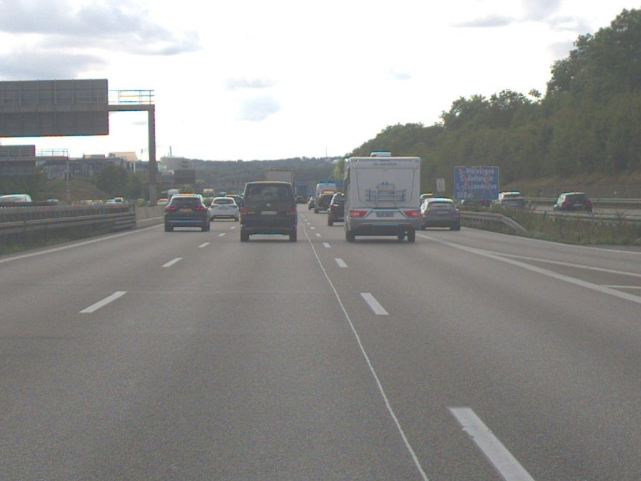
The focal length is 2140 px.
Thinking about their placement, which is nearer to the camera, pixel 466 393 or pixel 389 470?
pixel 389 470

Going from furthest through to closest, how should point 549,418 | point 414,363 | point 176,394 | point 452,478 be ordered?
1. point 414,363
2. point 176,394
3. point 549,418
4. point 452,478

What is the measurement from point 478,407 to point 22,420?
3200 mm

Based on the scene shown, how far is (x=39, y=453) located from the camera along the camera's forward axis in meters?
12.5

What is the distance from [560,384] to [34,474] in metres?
6.69

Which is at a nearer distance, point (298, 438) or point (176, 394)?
point (298, 438)

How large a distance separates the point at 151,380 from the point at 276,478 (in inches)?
229

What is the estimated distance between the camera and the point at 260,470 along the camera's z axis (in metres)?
11.7

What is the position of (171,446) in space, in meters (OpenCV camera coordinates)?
(-0.89, 1.21, 12.71)

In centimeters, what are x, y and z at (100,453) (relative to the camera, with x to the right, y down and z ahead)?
(-126, 121, 1228)

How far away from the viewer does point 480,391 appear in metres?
16.4

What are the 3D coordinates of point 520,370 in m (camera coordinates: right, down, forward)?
(1.69, 1.09, 18.16)

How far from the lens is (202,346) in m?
20.5

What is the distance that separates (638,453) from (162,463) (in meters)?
2.81

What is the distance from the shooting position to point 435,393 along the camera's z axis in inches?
634

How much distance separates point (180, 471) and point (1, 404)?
12.6 ft

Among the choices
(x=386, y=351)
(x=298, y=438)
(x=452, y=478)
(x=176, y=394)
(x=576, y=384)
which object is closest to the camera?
(x=452, y=478)

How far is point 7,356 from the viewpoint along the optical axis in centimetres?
1916

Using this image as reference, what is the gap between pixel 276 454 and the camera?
1237 centimetres

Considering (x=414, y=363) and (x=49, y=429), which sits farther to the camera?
(x=414, y=363)

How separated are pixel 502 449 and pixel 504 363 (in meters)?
6.52

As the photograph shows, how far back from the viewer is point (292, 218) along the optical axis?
225 ft

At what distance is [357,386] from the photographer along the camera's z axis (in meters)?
16.7
